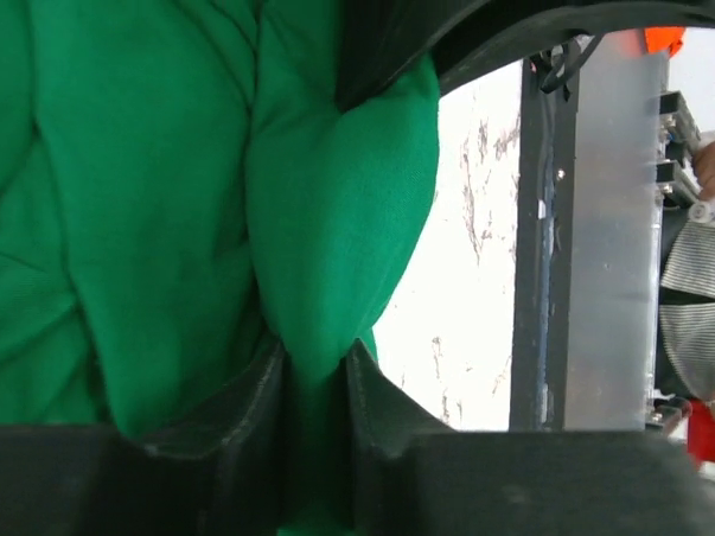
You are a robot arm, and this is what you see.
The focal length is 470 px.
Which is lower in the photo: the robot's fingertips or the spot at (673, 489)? the spot at (673, 489)
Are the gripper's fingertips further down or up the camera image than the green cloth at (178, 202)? down
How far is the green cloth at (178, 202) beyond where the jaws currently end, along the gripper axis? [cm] 3.9 centimeters
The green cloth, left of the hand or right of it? left
